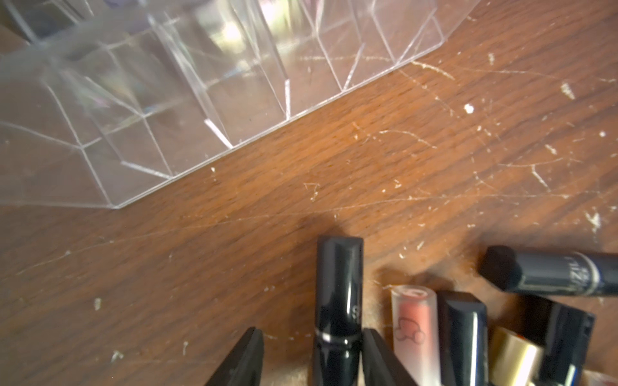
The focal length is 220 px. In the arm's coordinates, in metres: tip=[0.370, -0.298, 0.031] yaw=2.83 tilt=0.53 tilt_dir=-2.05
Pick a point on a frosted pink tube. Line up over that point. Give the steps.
Frosted pink tube: pixel (414, 330)
Where the gripper would land: (309, 333)
Gap right in the picture ≈ 0.044 m
Gap up in the picture ≈ 0.003 m
Picture right, in the arm's axes = (cos(yaw), sin(yaw)) = (cos(2.83), sin(2.83)) = (-0.952, 0.307)
Picture up, in the arm's axes = (-sin(yaw), cos(yaw)) = (-0.307, -0.952)
Move = gap right * picture right + gap up * picture up = 0.044 * (-0.952, 0.307) + 0.003 * (-0.307, -0.952) = (-0.043, 0.011) m
Goal = tip + move = (0.370, -0.298) + (-0.043, 0.011) = (0.327, -0.287) m
Length of the move = sqrt((-0.043)^2 + 0.011^2) = 0.044 m
Already lined up (within 0.02 m)? 0.044 >= 0.02, so no
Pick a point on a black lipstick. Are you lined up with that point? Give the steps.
Black lipstick: pixel (340, 293)
Where the gripper would land: (309, 333)
Gap right in the picture ≈ 0.012 m
Gap up in the picture ≈ 0.019 m
Picture right, in the arm's axes = (cos(yaw), sin(yaw)) = (cos(2.83), sin(2.83)) = (-0.952, 0.307)
Picture up, in the arm's axes = (-sin(yaw), cos(yaw)) = (-0.307, -0.952)
Move = gap right * picture right + gap up * picture up = 0.012 * (-0.952, 0.307) + 0.019 * (-0.307, -0.952) = (-0.017, -0.014) m
Goal = tip + move = (0.370, -0.298) + (-0.017, -0.014) = (0.353, -0.312) m
Length of the move = sqrt((-0.017)^2 + (-0.014)^2) = 0.022 m
Lined up (within 0.02 m)? 0.022 >= 0.02, so no
